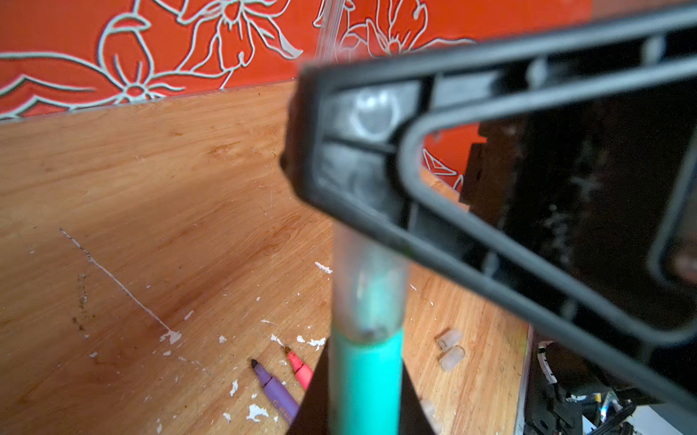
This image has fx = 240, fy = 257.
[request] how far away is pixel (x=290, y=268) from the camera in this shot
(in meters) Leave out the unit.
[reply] 0.32
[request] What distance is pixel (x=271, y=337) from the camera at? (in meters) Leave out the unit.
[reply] 0.27
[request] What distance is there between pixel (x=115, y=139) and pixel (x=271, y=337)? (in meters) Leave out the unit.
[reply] 0.36
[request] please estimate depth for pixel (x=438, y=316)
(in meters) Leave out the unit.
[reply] 0.35
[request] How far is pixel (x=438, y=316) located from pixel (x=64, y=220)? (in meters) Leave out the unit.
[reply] 0.47
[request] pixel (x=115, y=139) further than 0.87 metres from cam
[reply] no
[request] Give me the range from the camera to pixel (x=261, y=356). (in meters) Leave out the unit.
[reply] 0.26
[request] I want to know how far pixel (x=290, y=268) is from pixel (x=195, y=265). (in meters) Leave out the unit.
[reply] 0.11
